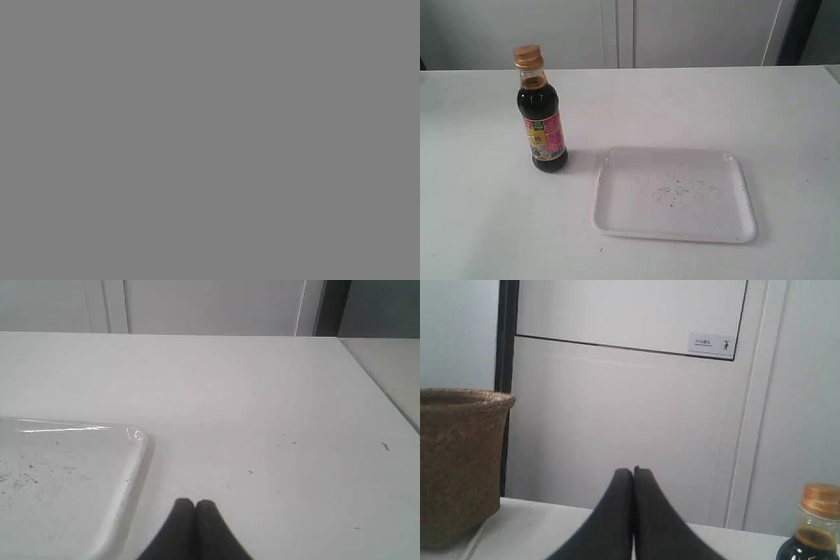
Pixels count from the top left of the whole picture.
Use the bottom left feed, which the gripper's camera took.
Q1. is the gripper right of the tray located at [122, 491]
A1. yep

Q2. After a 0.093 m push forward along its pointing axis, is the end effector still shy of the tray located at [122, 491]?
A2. yep

